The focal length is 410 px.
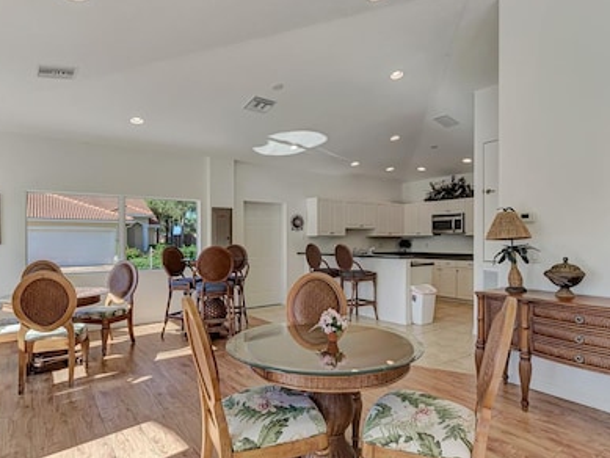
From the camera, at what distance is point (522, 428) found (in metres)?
2.70

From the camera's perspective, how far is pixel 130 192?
240 inches

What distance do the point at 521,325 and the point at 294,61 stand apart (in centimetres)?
337

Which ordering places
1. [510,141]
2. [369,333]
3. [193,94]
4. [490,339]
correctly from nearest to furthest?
[490,339] → [369,333] → [510,141] → [193,94]

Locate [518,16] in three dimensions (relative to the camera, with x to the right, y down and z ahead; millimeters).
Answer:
(1770, -1762, 3474)

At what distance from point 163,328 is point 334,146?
3975 mm

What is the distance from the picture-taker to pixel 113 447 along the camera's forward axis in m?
2.50

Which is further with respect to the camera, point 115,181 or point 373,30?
point 115,181

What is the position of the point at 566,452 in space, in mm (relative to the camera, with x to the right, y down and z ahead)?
(1538, 1317, 2401)

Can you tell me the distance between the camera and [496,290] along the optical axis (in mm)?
3338

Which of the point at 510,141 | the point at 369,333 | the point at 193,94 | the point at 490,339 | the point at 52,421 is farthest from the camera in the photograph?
the point at 193,94

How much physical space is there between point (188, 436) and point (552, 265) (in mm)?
2978

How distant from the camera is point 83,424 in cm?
281

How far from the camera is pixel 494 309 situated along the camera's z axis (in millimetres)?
3186

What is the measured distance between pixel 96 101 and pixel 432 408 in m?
4.55

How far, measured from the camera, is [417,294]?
5.98 m

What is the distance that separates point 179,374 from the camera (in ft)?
12.7

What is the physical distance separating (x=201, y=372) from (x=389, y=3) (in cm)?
340

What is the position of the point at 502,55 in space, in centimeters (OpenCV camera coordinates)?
(171, -150, 361)

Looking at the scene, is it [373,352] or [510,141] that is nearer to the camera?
[373,352]

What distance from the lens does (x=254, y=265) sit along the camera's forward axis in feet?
25.3

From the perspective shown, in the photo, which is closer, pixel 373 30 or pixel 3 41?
pixel 3 41

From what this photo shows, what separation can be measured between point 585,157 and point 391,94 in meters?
2.98
